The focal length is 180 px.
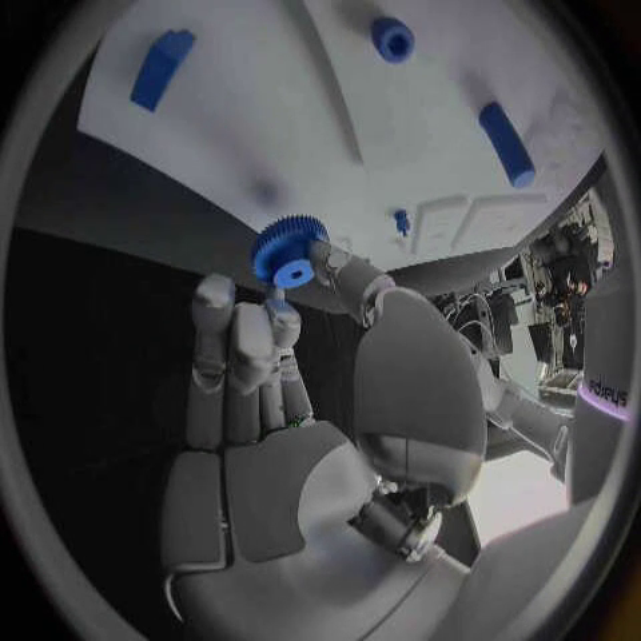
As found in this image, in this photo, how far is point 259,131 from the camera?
79 mm

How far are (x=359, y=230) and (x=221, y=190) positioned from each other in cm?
14.7

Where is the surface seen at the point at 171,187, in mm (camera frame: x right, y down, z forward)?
(-116, -86, 103)

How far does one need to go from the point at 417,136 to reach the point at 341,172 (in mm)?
58

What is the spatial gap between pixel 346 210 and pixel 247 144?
0.337 ft

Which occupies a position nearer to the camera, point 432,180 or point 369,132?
point 369,132

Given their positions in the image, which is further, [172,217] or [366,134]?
[172,217]

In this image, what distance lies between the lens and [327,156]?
0.103 metres

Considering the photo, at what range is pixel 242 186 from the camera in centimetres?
11.5

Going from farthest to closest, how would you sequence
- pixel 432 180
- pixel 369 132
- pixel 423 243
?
pixel 423 243 → pixel 432 180 → pixel 369 132

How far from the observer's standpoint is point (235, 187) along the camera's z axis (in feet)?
0.378

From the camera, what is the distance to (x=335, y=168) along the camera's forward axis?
0.113 meters

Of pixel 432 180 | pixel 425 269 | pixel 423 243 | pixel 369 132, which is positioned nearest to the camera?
pixel 369 132

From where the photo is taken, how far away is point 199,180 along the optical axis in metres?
0.099

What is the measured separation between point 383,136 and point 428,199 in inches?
3.83

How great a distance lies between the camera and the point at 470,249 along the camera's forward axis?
23.3 centimetres

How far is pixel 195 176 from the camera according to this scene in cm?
9.5

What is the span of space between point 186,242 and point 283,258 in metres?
0.150

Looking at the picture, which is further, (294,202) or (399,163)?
(294,202)

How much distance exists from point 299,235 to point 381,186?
3.22 inches

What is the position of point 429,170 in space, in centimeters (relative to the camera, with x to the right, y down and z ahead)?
(9.0, -9.4, 10.6)

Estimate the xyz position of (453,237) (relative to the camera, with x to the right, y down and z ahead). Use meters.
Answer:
(0.187, -0.090, 0.192)

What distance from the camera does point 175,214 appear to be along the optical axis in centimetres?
13.1
